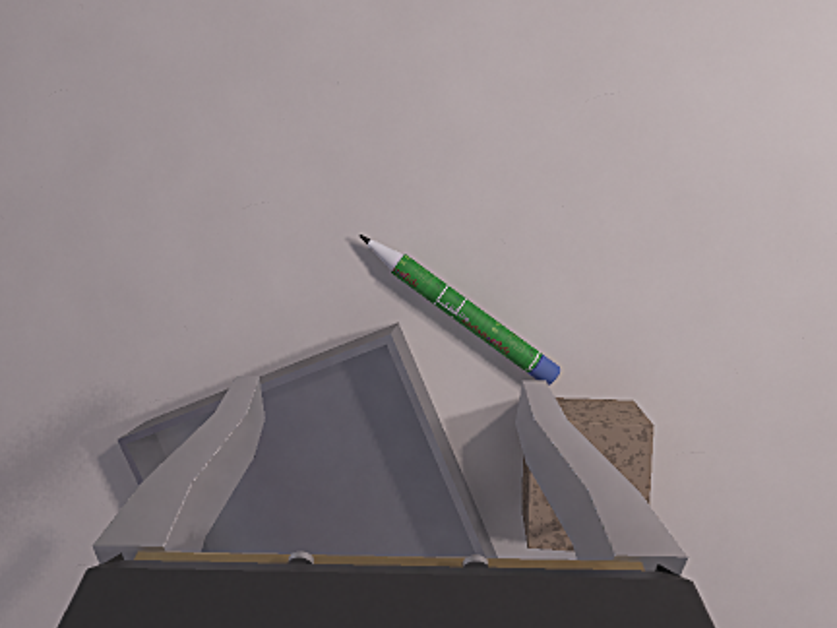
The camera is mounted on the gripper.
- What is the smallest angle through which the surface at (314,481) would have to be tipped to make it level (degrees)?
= 0
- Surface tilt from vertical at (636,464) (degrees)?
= 90
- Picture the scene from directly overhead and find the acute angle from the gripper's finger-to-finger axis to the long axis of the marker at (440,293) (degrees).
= 35
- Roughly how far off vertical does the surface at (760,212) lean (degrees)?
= 90
